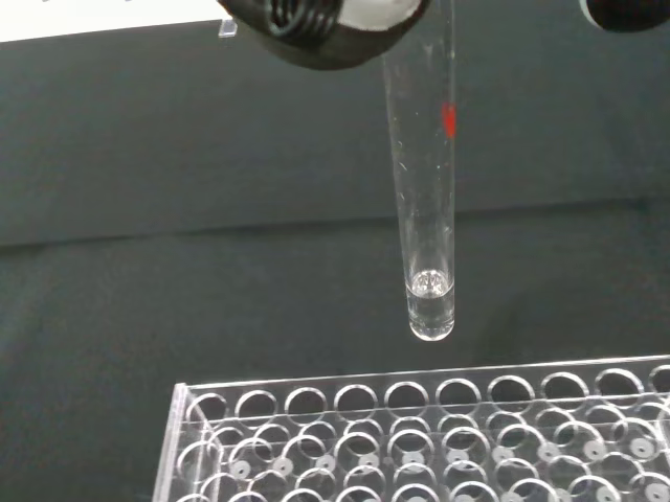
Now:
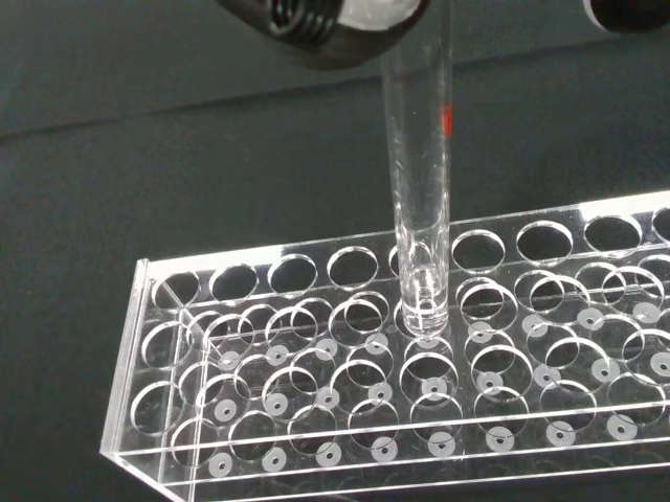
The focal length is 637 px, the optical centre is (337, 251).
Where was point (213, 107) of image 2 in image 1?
[234, 231]
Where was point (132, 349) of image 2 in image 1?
[169, 464]
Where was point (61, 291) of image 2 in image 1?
[92, 394]
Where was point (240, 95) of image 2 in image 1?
[258, 223]
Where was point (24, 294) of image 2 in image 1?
[58, 394]
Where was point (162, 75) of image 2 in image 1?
[190, 199]
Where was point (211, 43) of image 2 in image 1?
[235, 173]
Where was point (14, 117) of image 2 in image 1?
[54, 227]
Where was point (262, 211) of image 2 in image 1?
[273, 331]
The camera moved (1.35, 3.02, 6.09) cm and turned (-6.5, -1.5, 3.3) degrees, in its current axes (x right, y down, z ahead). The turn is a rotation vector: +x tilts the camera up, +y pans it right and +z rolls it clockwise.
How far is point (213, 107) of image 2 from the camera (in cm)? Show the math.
In image 1: (234, 231)
Lens distortion: small
Corrected for the turn = (234, 231) rotated by (6.5, 1.5, -3.3) degrees = (247, 164)
Disparity in y = 164 - 107 = 57 px
Pixels from centre = 164 - 251 = -87 px
Depth = (focal length * move down - pixels from centre * move ahead) / disparity = (637 * 3.02 - (-87) * 6.09) / 57 = (1923.74 - (-529.83)) / 57 = 2453.57 / 57 = 43.0 cm
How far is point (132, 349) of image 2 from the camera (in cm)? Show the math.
In image 1: (169, 464)
Lens distortion: small
Corrected for the turn = (169, 464) rotated by (6.5, 1.5, -3.3) degrees = (202, 394)
Disparity in x = 202 - 132 = 70 px
Pixels from centre = 202 - 337 = -135 px
Depth = (focal length * move right - pixels from centre * move ahead) / disparity = (637 * 1.35 - (-135) * 6.09) / 70 = (859.95 - (-822.15)) / 70 = 1682.1 / 70 = 24.0 cm
